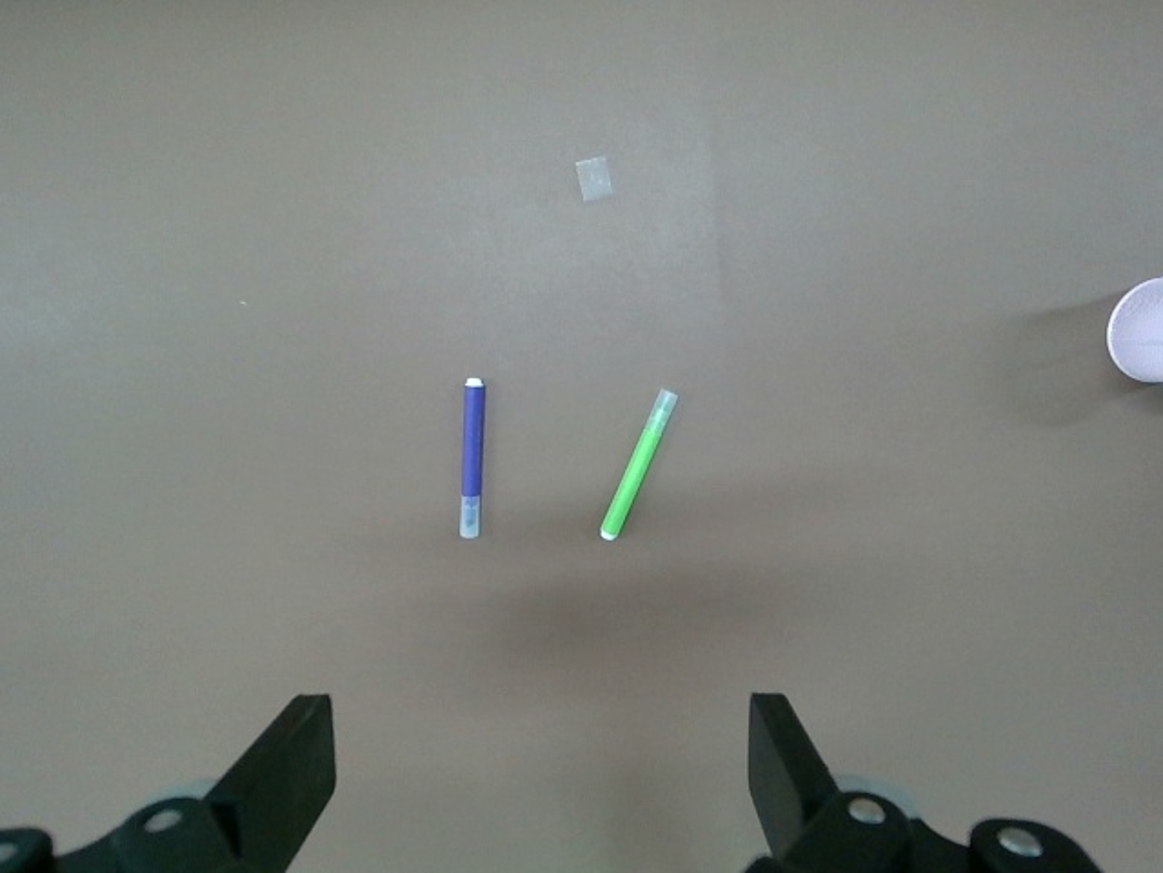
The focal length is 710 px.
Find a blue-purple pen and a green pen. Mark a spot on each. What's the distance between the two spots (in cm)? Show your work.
Blue-purple pen: pixel (475, 390), depth ≈ 56.8 cm
Green pen: pixel (651, 435), depth ≈ 56.7 cm
Gap in the image plane ≈ 14.6 cm
Depth gap = 56.8 - 56.7 = 0.1 cm
Total distance = √(gap in the image plane² + depth gap²) = √(14.6² + 0.1²) = 14.6 cm
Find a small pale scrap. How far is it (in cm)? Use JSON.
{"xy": [595, 182], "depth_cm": 54.8}
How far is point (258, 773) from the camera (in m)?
0.12
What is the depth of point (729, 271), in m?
0.55
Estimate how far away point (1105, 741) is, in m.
0.60
